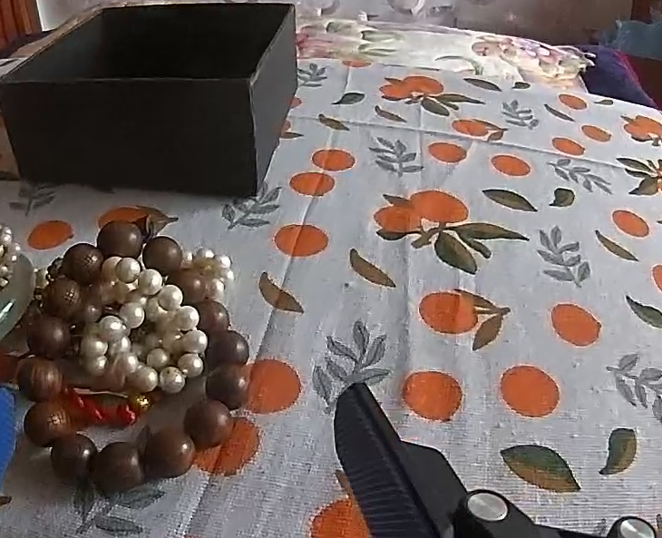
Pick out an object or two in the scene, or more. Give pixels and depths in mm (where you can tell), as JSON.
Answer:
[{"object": "brown wooden bead bracelet", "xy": [142, 448]}, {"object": "open black box", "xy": [151, 94], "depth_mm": 213}, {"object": "white pearl string", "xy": [142, 321]}]

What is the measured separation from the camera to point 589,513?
14.2 centimetres

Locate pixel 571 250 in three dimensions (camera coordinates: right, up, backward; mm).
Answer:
(108, 7, -232)

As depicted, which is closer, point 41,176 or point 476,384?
point 476,384

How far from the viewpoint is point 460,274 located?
0.710 ft

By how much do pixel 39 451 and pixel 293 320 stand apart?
0.094m

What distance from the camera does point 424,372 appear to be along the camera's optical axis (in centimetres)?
17.9

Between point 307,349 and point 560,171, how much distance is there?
18.4 centimetres

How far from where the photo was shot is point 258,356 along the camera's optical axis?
0.180m

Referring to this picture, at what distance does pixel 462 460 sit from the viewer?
155 millimetres

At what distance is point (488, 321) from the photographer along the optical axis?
0.650 ft

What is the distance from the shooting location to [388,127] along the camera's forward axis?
30.7 cm

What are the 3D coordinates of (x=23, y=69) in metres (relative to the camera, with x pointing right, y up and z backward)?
(-0.149, 0.102, -0.235)

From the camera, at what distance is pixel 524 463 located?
0.155 meters

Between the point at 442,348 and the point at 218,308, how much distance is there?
0.077 m

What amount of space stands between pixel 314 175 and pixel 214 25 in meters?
0.123

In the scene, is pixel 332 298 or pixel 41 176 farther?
pixel 41 176

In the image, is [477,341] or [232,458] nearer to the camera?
[232,458]
